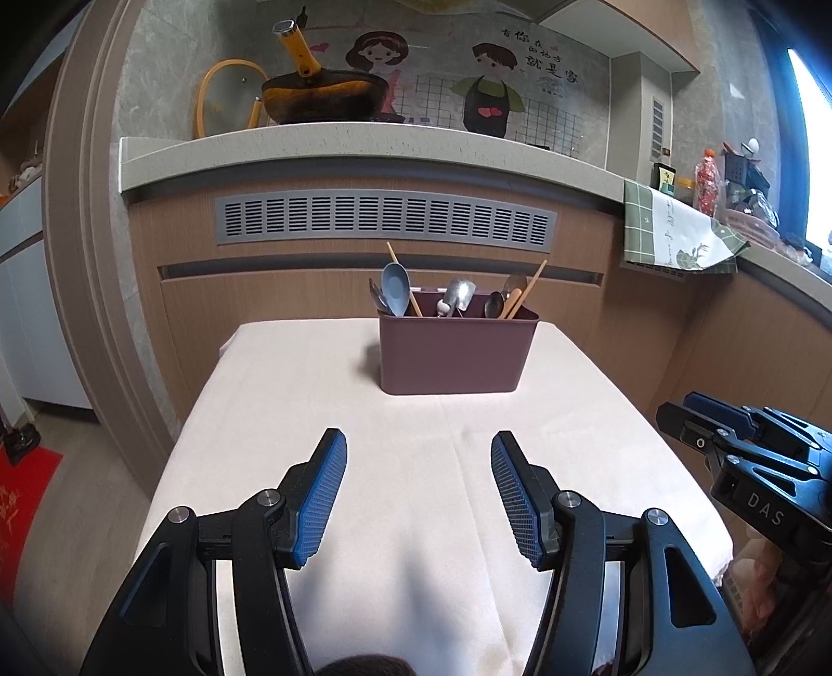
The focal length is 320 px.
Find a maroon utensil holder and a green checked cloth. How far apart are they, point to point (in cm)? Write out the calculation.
Maroon utensil holder: pixel (472, 353), depth ≈ 36.1 cm
Green checked cloth: pixel (665, 233), depth ≈ 50.4 cm
Difference in the image plane ≈ 54.2 cm
Depth difference = 50.4 - 36.1 = 14.3 cm
Distance = sqrt(difference in the image plane^2 + depth difference^2) = sqrt(54.2^2 + 14.3^2) = 56.1 cm
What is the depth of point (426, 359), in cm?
35.8
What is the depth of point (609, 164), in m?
0.949
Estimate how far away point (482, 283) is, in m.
0.558
